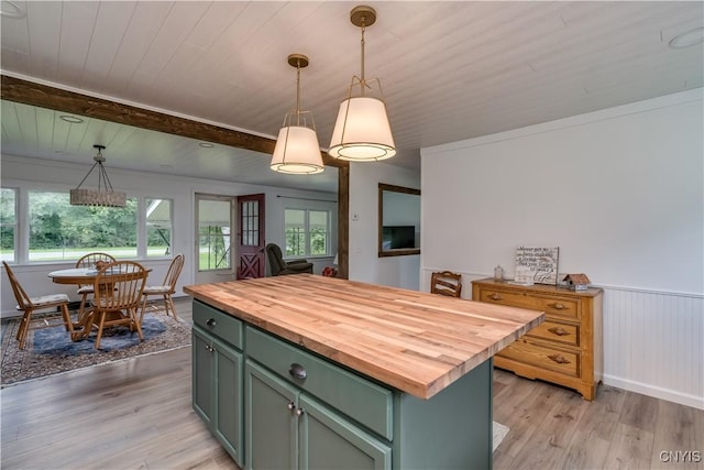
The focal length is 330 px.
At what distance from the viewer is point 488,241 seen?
11.8ft

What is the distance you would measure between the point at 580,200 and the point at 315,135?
2.48 m

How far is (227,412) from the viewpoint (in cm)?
176

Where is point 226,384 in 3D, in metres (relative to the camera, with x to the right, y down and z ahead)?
(-0.67, 0.79, 1.75)

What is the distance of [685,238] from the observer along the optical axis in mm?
2486

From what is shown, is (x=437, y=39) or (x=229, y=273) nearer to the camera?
(x=437, y=39)

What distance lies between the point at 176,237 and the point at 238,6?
5.56 meters

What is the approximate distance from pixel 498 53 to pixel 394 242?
371 cm

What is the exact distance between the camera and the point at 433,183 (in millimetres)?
4094

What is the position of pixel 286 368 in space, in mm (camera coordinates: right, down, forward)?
(-262, 532, 1318)

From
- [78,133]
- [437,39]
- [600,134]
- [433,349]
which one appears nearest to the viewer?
[433,349]

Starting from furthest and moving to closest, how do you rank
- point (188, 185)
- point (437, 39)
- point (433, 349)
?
point (188, 185)
point (437, 39)
point (433, 349)

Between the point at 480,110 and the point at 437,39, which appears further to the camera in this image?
the point at 480,110

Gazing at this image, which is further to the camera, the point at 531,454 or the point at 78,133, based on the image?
the point at 78,133

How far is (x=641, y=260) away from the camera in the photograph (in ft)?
8.75

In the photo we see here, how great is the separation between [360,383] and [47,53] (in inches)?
105

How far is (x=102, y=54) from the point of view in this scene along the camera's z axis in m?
2.04

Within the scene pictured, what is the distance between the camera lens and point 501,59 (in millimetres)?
2066

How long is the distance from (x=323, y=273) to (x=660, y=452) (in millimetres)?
4947

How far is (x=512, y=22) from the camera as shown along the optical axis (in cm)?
171

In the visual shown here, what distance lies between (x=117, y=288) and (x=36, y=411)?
165 cm

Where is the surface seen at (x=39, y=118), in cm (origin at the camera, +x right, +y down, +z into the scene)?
(-304, -113, 321)

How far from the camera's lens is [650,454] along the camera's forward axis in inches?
74.7
